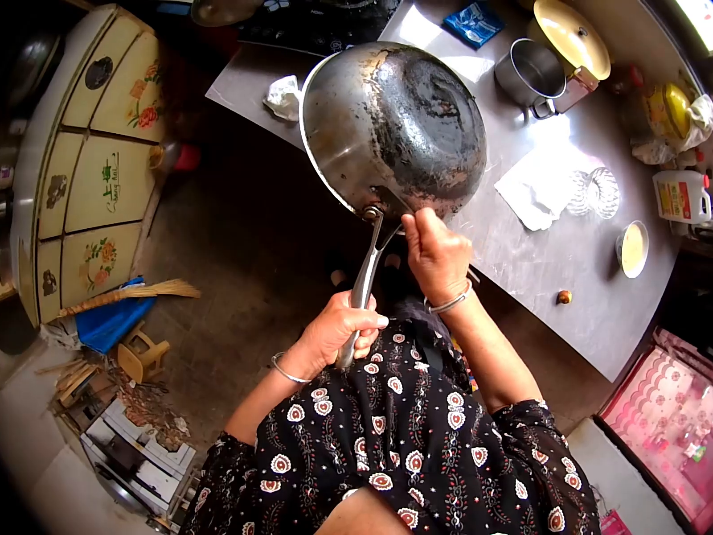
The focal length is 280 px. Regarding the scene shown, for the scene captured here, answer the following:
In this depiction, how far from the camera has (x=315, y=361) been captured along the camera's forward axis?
0.327 meters

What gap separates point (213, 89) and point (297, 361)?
0.569m

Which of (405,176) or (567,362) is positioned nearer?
(405,176)

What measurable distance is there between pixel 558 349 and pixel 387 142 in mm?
1802

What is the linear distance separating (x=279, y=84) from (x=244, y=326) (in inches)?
48.81

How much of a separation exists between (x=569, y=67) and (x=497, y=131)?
0.798ft

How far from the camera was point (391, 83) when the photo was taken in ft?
0.847

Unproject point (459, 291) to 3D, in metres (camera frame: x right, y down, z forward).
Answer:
(0.122, 0.028, 0.312)

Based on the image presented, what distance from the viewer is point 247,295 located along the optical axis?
132.6cm

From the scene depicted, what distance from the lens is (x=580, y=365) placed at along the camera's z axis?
4.549 feet

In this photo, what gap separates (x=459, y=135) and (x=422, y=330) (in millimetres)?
280

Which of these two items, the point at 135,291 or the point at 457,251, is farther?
the point at 135,291

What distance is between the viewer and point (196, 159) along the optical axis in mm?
1028

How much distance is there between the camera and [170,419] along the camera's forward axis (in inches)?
67.10

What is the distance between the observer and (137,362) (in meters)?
1.214

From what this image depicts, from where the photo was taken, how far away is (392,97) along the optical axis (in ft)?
0.850

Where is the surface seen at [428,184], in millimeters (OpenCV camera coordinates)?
(82, -97, 301)

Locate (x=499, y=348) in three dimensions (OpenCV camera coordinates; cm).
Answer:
(17.8, 10.3, 30.4)

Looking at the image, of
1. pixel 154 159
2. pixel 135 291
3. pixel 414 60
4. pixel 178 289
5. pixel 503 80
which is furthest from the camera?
pixel 178 289

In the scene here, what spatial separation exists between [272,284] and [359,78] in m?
1.159

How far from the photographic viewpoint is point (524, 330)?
1346 millimetres

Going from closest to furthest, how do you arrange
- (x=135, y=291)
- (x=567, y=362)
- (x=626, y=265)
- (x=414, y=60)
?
(x=414, y=60) → (x=626, y=265) → (x=135, y=291) → (x=567, y=362)

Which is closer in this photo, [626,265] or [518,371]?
[518,371]
